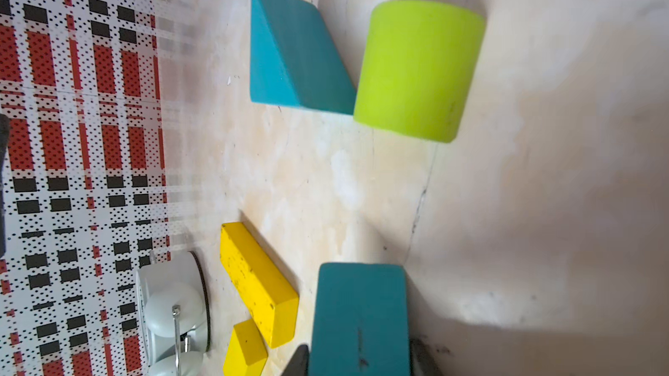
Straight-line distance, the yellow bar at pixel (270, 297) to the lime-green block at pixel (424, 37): 13cm.
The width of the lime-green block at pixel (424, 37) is 3cm.
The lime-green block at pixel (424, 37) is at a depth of 7cm.
